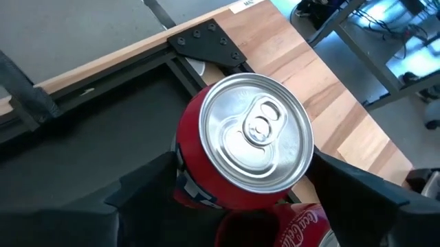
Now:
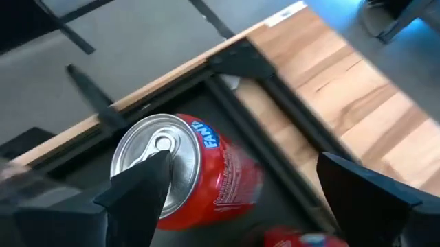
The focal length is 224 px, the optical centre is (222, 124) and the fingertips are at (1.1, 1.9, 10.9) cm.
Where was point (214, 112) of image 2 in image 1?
[176, 101]
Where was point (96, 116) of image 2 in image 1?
[8, 101]
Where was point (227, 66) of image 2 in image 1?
[192, 49]
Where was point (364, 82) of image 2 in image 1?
[319, 79]
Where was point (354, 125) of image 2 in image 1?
[314, 118]
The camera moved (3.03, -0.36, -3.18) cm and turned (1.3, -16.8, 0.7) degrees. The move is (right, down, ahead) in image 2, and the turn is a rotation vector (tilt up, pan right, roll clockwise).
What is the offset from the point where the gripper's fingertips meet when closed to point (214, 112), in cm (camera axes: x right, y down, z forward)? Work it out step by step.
Match in image 1: (176, 101)
Lens distortion: small
Without the rotation = (176, 101) rotated by (-1.3, 16.8, -0.7) degrees = (242, 107)
Disparity in x = 242 - 214 = 28 px
Pixels from centre = 242 - 222 = 20 px
Depth = (focal length * move right - pixels from centre * move ahead) / disparity = (224 * 3.03 - 20 * (-3.18)) / 28 = (678.72 - (-63.6)) / 28 = 742.32 / 28 = 26.5 cm
Right of the camera = (x - centre x) * depth / focal length = (214 - 222) * 26.5 / 224 = -0.9 cm
Down from the camera = (y - centre y) * depth / focal length = (112 - 124) * 26.5 / 224 = -1.4 cm
From the fingertips = (right, down, depth) - fingertips = (-0.9, -1.4, 26.5) - (1.1, 1.9, 10.9) = (-2.0, -3.3, 15.6) cm
Between the fingers? no
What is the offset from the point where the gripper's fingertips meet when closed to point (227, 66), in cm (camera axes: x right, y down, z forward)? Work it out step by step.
Match in image 1: (192, 49)
Lens distortion: small
Without the rotation = (192, 49) rotated by (-1.3, 16.8, -0.7) degrees = (257, 54)
Disparity in x = 257 - 227 = 30 px
Pixels from centre = 257 - 222 = 35 px
Depth = (focal length * move right - pixels from centre * move ahead) / disparity = (224 * 3.03 - 35 * (-3.18)) / 30 = (678.72 - (-111.3)) / 30 = 790.02 / 30 = 26.3 cm
Right of the camera = (x - centre x) * depth / focal length = (227 - 222) * 26.3 / 224 = 0.6 cm
Down from the camera = (y - centre y) * depth / focal length = (66 - 124) * 26.3 / 224 = -6.8 cm
From the fingertips = (right, down, depth) - fingertips = (0.6, -6.8, 26.3) - (1.1, 1.9, 10.9) = (-0.5, -8.7, 15.4) cm
Between the fingers? no
